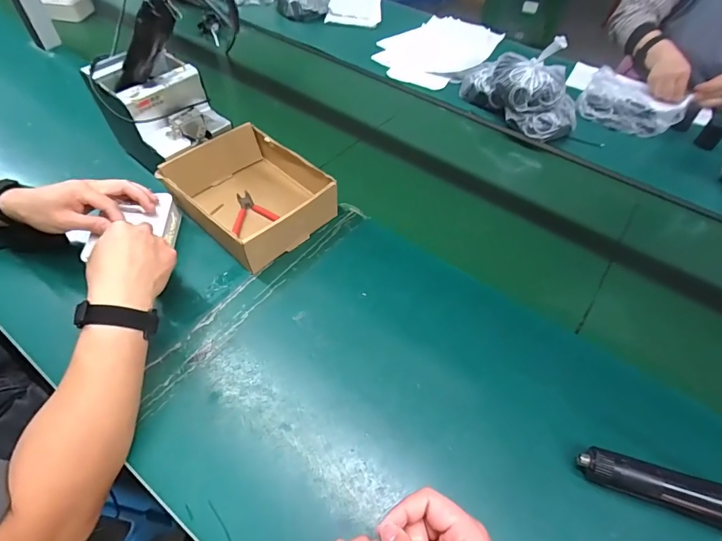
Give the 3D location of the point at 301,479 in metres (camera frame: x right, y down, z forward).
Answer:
(-0.062, 0.222, 0.434)

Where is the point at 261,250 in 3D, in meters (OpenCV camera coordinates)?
(-0.137, -0.027, 0.568)

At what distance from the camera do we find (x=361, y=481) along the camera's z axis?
43.0 centimetres

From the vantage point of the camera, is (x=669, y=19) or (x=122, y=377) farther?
(x=669, y=19)

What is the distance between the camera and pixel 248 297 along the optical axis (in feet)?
1.85

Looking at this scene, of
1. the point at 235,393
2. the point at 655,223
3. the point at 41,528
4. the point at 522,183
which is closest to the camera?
the point at 41,528

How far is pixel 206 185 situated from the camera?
67.9 cm

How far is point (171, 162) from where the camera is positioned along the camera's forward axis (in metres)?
0.62

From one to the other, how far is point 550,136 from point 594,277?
33.8 cm

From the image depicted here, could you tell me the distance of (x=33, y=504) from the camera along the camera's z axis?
1.207ft

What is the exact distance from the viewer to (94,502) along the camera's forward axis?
15.90 inches

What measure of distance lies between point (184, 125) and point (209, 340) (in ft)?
1.11

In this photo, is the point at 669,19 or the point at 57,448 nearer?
the point at 57,448

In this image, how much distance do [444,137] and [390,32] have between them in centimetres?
33.5

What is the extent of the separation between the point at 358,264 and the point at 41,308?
42.3 cm

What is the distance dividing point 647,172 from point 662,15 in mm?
464

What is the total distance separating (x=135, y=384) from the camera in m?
0.44

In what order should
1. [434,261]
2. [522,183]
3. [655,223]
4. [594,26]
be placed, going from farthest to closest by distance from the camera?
1. [594,26]
2. [522,183]
3. [655,223]
4. [434,261]

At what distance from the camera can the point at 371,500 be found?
16.55 inches

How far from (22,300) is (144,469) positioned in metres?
0.31

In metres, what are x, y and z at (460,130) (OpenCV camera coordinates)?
(0.241, -0.338, 0.975)

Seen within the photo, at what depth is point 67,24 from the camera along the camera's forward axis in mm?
1040
